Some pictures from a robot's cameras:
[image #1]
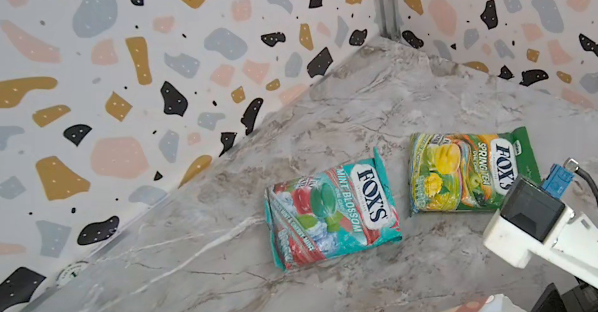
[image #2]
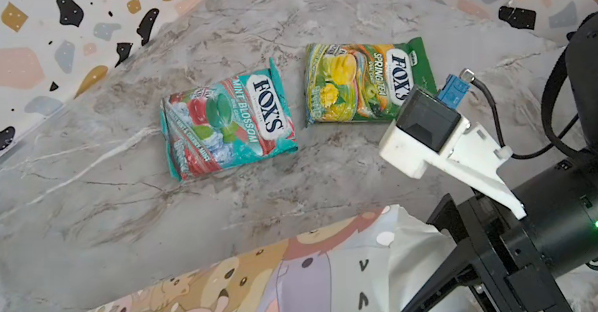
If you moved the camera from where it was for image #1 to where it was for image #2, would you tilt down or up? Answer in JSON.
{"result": "down"}

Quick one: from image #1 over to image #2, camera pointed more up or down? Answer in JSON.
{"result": "down"}

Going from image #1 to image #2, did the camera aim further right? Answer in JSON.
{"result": "yes"}

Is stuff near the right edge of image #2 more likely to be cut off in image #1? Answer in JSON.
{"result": "yes"}

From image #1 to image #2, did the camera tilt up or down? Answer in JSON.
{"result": "down"}

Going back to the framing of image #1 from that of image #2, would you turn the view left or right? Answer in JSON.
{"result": "left"}

